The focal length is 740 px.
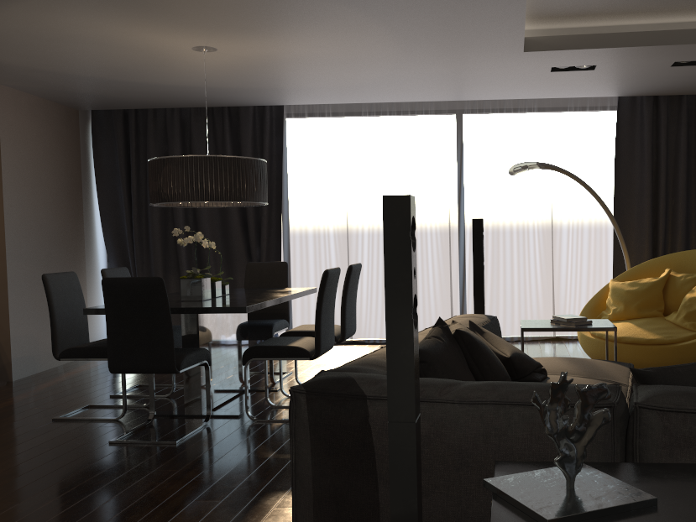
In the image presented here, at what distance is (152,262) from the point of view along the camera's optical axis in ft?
26.1

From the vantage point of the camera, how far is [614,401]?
80.7 inches

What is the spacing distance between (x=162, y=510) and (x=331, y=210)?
16.5ft

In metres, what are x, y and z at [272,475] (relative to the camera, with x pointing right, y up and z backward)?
(-0.37, -1.06, -3.69)

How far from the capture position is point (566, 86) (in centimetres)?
662

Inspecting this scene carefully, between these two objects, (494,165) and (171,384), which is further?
(494,165)

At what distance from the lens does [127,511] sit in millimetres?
3305

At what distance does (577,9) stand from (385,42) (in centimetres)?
133

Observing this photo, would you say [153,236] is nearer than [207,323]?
No

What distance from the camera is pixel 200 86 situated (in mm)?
6660

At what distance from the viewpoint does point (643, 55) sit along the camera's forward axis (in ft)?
17.9

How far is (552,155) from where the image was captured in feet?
25.2

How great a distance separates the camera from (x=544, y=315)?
7753 mm

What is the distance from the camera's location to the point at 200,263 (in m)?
8.02

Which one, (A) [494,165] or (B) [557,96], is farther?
(A) [494,165]

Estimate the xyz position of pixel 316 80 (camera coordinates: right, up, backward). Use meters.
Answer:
(-0.26, 1.53, -6.36)

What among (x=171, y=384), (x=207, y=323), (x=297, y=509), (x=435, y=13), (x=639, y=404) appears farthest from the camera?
(x=171, y=384)

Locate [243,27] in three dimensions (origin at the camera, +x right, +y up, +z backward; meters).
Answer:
(-0.65, 1.47, -4.79)

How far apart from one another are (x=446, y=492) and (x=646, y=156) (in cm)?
593

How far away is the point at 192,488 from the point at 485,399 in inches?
74.2

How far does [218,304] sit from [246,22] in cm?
176

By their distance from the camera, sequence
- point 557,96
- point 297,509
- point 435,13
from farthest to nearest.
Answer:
point 557,96 > point 435,13 > point 297,509

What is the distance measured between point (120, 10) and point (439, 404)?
131 inches
